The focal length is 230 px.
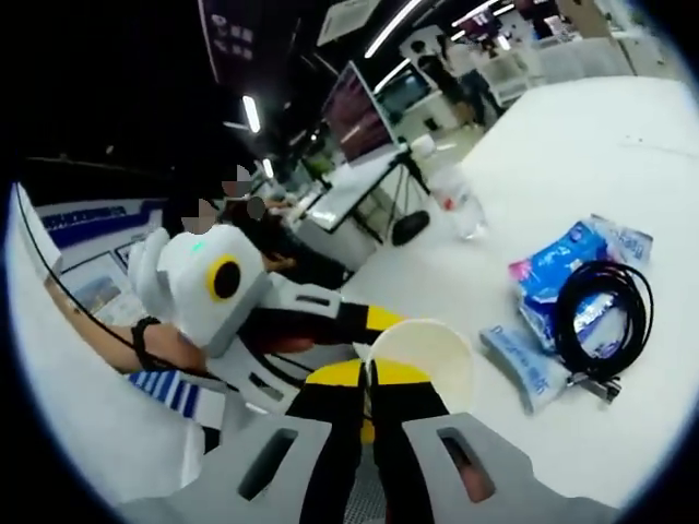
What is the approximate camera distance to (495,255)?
0.283 meters

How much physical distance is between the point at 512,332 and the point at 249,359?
0.227m

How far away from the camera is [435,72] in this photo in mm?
2451

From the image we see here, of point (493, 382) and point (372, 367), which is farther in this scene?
point (493, 382)

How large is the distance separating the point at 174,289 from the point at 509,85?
119.19 inches

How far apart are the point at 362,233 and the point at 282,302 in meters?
1.595

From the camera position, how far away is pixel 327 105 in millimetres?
620

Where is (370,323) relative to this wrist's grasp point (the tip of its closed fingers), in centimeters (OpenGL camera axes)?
(-0.4, 1.0, -2.4)

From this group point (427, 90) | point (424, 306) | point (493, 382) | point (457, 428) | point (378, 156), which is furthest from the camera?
point (427, 90)

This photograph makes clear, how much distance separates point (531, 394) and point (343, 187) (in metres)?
0.628

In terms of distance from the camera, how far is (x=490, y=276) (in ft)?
0.875

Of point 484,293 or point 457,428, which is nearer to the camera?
point 457,428

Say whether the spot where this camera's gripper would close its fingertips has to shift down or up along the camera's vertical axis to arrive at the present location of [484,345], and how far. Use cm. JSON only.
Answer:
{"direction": "down", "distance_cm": 4.0}

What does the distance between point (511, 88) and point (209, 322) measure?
3025mm

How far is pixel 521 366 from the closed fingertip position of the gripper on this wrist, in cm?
13.6

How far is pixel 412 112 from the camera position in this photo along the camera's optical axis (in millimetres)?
3683

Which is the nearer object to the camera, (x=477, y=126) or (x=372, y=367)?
(x=372, y=367)

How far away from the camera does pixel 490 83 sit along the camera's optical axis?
179.2cm

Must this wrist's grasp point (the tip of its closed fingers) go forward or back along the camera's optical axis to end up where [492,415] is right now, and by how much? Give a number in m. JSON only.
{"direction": "forward", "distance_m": 0.020}

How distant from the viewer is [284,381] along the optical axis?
0.115m

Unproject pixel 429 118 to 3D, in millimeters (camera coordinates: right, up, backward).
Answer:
(1302, 2555, -3599)

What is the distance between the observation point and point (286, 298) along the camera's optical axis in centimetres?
16.1

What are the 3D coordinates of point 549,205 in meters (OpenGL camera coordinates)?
(0.285, 0.076, -0.254)

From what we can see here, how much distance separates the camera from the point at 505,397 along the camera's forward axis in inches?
5.96

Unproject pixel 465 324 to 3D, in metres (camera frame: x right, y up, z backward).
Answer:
(0.126, -0.081, -0.247)

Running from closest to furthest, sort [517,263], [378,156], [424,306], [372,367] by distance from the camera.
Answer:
[372,367] → [517,263] → [424,306] → [378,156]

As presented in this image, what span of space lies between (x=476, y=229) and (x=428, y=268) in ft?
0.335
